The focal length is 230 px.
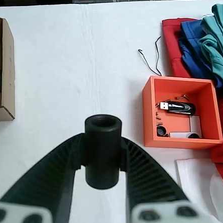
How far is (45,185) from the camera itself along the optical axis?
92 millimetres

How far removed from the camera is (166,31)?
435 mm

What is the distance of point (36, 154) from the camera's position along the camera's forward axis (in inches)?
13.35

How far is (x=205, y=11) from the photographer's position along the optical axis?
47.2 centimetres

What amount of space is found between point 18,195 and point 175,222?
5.7cm

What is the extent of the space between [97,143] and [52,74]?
291mm

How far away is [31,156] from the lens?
33.7 centimetres

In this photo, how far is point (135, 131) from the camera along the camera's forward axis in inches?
14.49

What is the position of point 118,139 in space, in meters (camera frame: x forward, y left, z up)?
(0.127, -0.004, -0.016)

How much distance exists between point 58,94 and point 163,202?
1.038ft

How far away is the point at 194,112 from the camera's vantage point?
14.97 inches

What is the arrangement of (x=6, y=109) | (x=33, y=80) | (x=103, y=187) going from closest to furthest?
(x=103, y=187) < (x=6, y=109) < (x=33, y=80)

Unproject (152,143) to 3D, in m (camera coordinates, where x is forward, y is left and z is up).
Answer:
(0.334, -0.060, -0.046)

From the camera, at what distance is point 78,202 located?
32.2 centimetres

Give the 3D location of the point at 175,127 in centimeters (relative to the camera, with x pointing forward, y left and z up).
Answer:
(37.5, -10.5, -2.7)

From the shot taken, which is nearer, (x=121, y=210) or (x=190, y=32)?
(x=121, y=210)

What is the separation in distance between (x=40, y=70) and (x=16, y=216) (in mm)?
343

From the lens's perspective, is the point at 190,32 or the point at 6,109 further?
the point at 190,32

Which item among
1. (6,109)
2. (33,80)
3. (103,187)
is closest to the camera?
(103,187)

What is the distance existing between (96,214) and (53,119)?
15.5 cm

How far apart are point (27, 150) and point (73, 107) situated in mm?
96

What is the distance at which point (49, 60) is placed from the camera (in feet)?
1.298

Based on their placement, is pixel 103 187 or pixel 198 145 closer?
pixel 103 187
